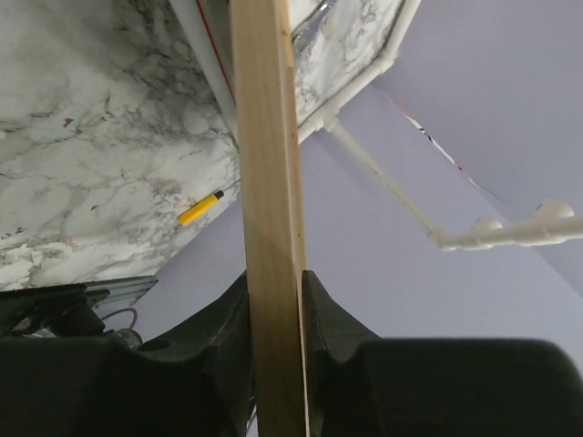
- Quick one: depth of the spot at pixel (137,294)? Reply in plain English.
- From the lens, the spot at pixel (137,294) is about 84.6 centimetres away.
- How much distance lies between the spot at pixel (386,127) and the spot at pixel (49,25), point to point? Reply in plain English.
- Straight-line distance, the spot at pixel (386,127) to the spot at pixel (49,25): 82.0 centimetres.
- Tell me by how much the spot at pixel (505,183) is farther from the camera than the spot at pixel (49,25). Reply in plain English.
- The spot at pixel (505,183) sits deeper in the scene than the spot at pixel (49,25), by 60.8 centimetres.
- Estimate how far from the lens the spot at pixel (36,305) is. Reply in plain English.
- The distance between the lens and the spot at pixel (36,305) is 48.0 centimetres.
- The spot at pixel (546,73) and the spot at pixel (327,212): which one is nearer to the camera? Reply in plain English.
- Between the spot at pixel (546,73) and the spot at pixel (327,212), the lens is nearest to the spot at pixel (546,73).
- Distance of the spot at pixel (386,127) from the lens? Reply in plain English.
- The spot at pixel (386,127) lies at roughly 92.0 centimetres from the camera.
